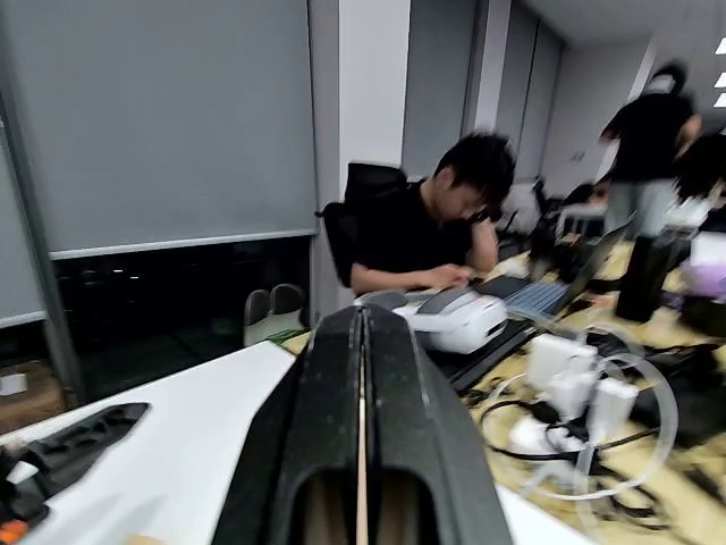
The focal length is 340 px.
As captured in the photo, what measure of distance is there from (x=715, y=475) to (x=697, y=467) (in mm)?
19

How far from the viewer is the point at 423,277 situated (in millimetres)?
1012

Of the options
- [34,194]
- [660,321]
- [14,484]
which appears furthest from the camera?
[34,194]

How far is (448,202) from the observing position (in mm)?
1037

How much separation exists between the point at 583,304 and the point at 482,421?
26.09 inches

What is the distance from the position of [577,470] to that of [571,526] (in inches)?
2.34

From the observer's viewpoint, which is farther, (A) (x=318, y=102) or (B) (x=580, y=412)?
(A) (x=318, y=102)

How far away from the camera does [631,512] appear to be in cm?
35.4

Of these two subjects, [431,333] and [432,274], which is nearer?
[431,333]

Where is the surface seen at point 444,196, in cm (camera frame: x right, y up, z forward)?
(24.4, 28.8, 103.5)

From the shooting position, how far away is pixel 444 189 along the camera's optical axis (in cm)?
102.2

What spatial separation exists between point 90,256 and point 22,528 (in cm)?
127.5

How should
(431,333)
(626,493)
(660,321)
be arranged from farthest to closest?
(660,321) > (431,333) > (626,493)

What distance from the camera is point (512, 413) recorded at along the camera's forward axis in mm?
507

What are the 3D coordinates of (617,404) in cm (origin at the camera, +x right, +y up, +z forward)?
(31.2, -13.7, 42.2)

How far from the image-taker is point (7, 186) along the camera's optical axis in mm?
1001

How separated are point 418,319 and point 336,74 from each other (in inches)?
49.62

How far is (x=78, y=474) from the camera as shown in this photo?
0.258 metres

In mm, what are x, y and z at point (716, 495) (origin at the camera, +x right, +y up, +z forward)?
(403, -231, 380)

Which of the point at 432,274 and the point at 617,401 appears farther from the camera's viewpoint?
the point at 432,274

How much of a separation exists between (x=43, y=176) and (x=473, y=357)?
1.356 m

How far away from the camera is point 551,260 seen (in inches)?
46.77

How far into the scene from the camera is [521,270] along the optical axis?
124.3 cm
